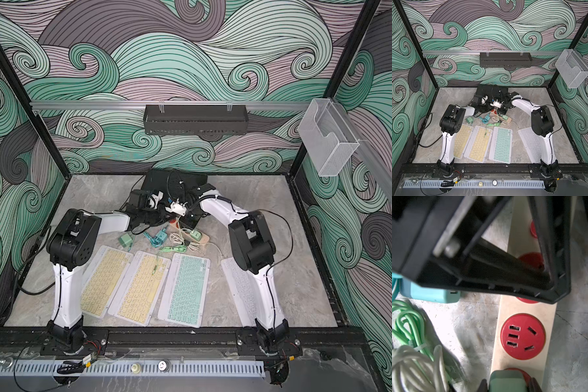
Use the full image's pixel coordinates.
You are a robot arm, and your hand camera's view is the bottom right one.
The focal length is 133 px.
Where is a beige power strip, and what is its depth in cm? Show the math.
Location: (506, 309)
Opposite edges: (495, 334), (549, 344)
Size in the image = √((549 - 495)² + (344 - 334)²) = 55 px
Actual size ≈ 4.5 cm
Depth = focal length · actual size / size in the image = 133 · 4.5 / 55 = 10.9 cm
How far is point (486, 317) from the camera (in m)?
0.140
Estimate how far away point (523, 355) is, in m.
0.110
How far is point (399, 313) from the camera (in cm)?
14.0
